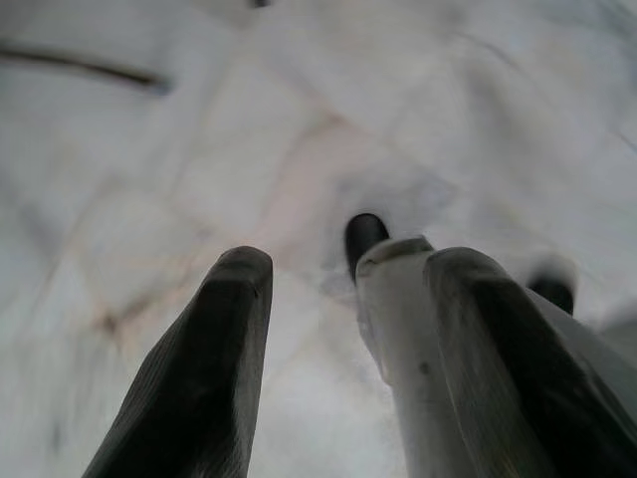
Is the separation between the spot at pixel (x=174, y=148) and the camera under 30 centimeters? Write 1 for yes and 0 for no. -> 0
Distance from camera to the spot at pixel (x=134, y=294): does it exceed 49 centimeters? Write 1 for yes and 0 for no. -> 1
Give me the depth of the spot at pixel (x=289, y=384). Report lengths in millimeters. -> 637 millimeters.
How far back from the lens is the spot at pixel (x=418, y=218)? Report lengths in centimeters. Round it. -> 62 centimeters.
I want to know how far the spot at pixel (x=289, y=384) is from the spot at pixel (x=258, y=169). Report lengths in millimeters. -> 339 millimeters.
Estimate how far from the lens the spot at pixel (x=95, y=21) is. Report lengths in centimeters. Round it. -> 83 centimeters.
